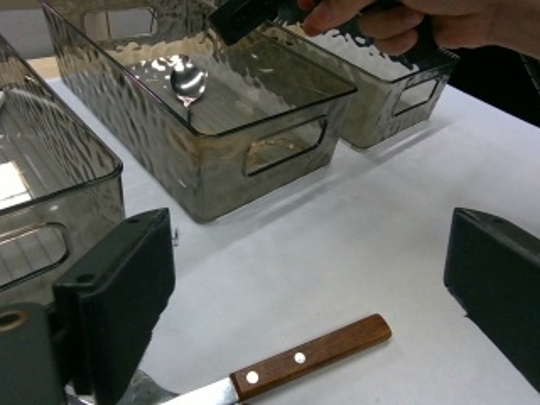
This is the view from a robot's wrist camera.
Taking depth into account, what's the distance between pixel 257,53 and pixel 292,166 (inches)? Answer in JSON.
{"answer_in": 5.6}

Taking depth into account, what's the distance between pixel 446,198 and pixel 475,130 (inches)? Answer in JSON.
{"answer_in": 6.7}

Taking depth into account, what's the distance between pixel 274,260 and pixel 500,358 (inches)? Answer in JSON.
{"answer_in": 6.1}

